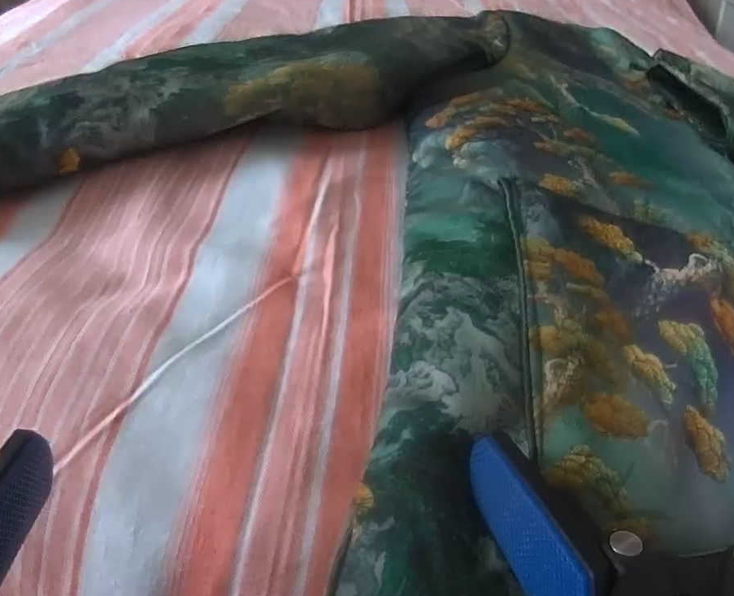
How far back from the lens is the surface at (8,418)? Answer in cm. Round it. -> 13 cm
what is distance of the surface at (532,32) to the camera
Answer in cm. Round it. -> 40 cm
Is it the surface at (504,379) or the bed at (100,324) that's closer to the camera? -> The surface at (504,379)
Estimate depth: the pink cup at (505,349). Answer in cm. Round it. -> The camera can't see the pink cup from here.
